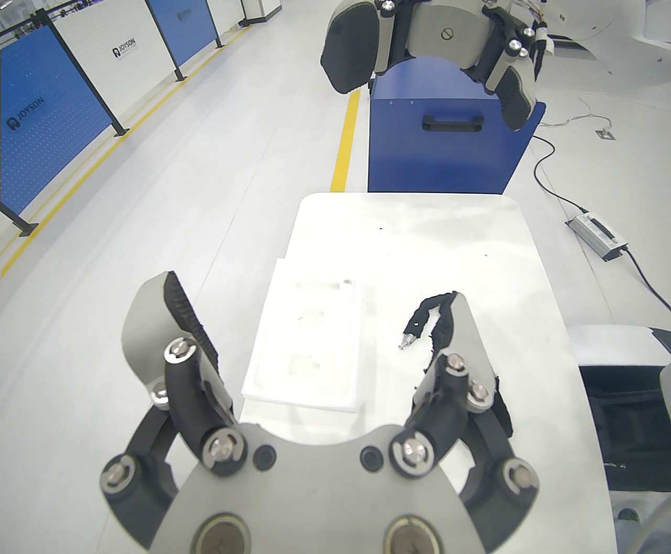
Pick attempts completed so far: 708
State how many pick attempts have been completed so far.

708 pick attempts

Which is more close to camera, the lock seen at (421, 319) or the spot at (437, 174)? Answer in JSON.

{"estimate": "lock seen at (421, 319)"}

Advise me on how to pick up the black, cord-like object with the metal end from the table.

Grip it firmly around its black covering and lift slowly, so the loose part doesn't snag or swing.

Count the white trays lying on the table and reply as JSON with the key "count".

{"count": 1}

What's farther from the viewpoint: the spot at (87, 87) or the spot at (188, 91)? Answer in JSON.

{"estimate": "spot at (188, 91)"}

Check: the blue box seen at (446, 152) nearer than 420 mm to camera? Answer in JSON.

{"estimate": false}

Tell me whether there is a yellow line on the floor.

Yes, there is.

how far past the spot at (285, 370) is the spot at (186, 196), depth-wise
In mm, please. Answer in JSON.

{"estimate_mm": 1403}

